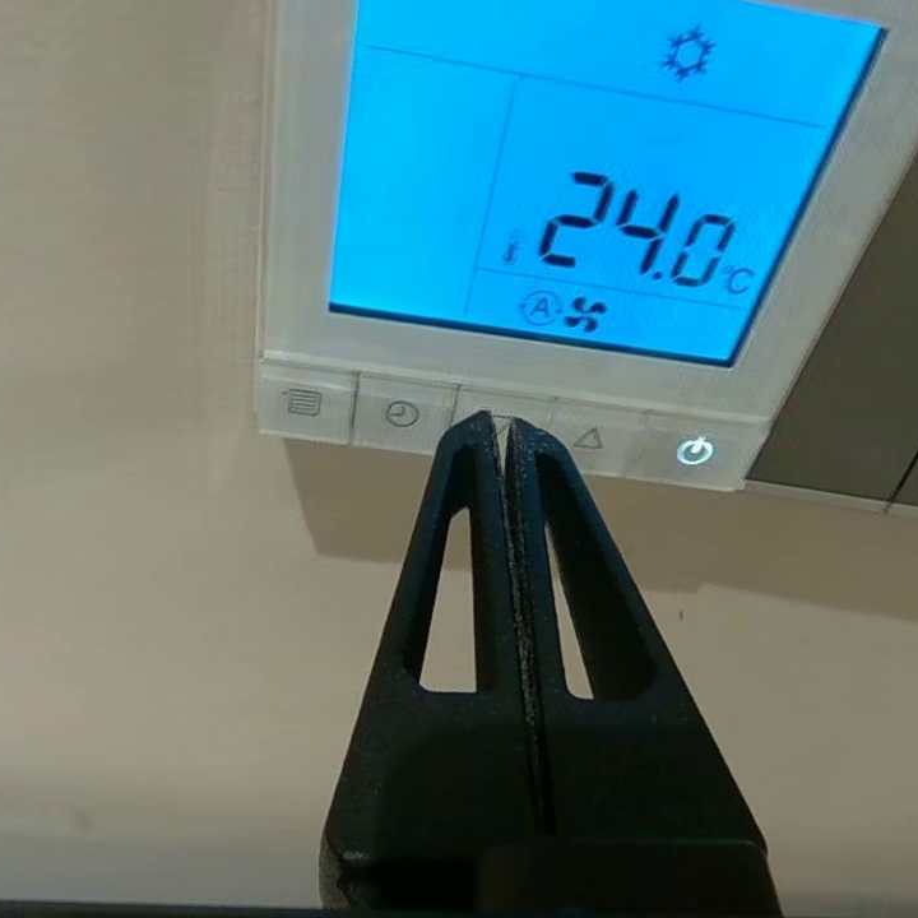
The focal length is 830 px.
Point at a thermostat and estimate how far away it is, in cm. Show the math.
Position in the image: (582, 176)
Edge pixels: (267, 216), (864, 245)
Apparent size = sqrt((864 - 267)^2 + (245 - 216)^2) = 598 px
True size ≈ 8.6 cm
Depth = focal length * true size / apparent size = 830 * 8.6 / 598 = 11.9 cm
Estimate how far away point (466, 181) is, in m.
0.115
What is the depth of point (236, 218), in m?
0.134
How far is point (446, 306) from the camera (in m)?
0.127
